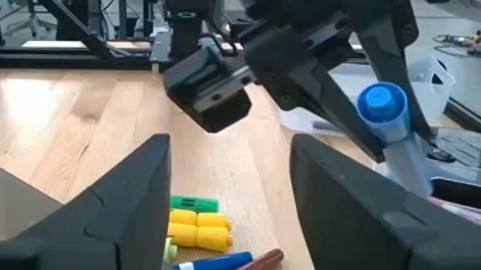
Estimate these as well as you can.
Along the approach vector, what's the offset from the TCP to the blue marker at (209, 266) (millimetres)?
161 mm
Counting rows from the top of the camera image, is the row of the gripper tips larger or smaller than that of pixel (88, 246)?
smaller
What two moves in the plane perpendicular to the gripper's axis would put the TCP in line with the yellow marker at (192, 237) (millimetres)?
left by 5 mm, then down by 181 mm
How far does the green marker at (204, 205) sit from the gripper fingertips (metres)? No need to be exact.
0.29 m
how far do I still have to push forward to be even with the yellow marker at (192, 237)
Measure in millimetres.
190 mm
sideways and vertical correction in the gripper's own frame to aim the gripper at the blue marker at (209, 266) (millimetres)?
right by 8 mm, then down by 184 mm
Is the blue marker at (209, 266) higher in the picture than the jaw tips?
no
